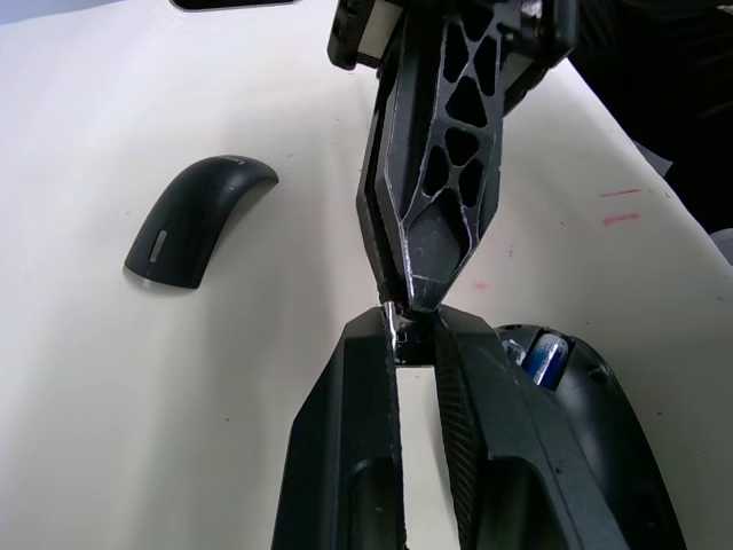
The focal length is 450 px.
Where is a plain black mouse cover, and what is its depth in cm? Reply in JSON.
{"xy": [197, 218], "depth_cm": 26.3}
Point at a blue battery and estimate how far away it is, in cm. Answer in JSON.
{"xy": [549, 356], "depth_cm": 17.7}
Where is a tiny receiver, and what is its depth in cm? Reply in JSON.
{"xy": [394, 324], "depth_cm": 9.2}
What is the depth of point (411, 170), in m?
0.094
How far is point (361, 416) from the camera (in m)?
0.064
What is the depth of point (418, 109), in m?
0.098
